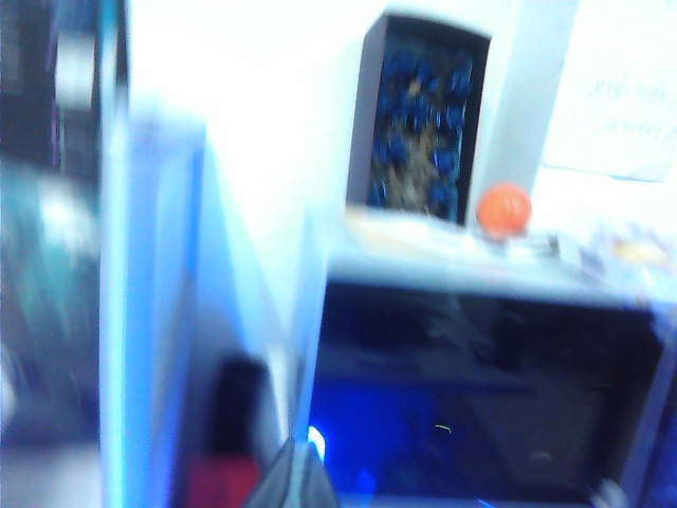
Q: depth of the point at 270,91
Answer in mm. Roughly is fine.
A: 930 mm.
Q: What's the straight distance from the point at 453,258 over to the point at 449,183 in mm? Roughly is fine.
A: 473 mm.
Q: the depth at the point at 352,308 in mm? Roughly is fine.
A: 456 mm.
